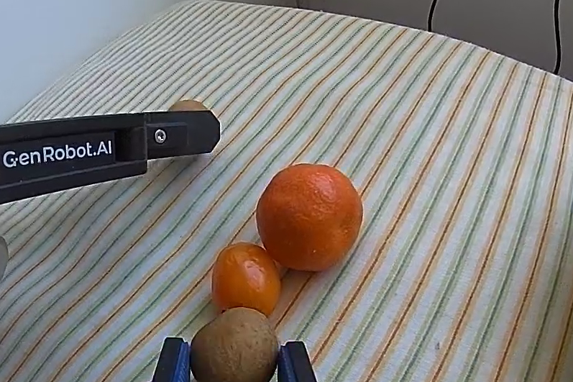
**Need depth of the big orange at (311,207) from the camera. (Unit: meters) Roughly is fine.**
about 0.14 m

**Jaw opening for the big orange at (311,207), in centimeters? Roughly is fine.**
about 3 cm

